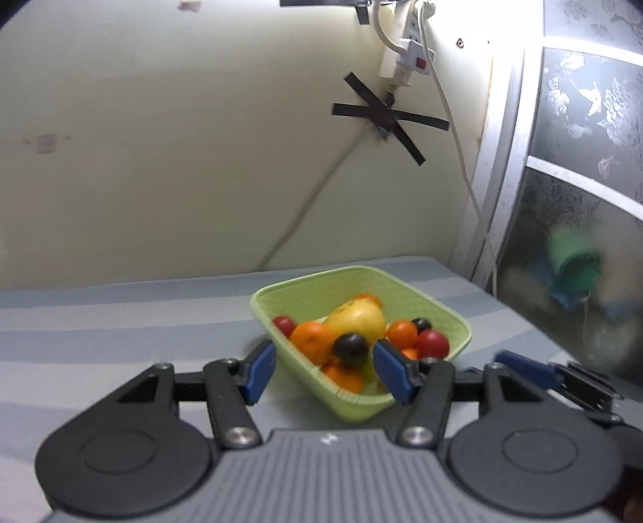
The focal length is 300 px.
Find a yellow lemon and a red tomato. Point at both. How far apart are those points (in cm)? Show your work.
Yellow lemon: pixel (356, 318), depth ≈ 24.7 cm
Red tomato: pixel (432, 344), depth ≈ 22.9 cm
Gap across the image ≈ 6.5 cm
Depth gap = 24.7 - 22.9 = 1.8 cm
Distance = sqrt(gap across the image^2 + depth gap^2) = sqrt(6.5^2 + 1.8^2) = 6.7 cm
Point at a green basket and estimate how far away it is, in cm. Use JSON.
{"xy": [458, 322], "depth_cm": 28.0}
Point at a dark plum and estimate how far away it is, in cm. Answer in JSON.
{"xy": [351, 349], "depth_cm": 21.4}
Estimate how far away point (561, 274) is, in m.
0.44
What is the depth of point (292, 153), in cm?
38.9
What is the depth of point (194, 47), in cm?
26.2
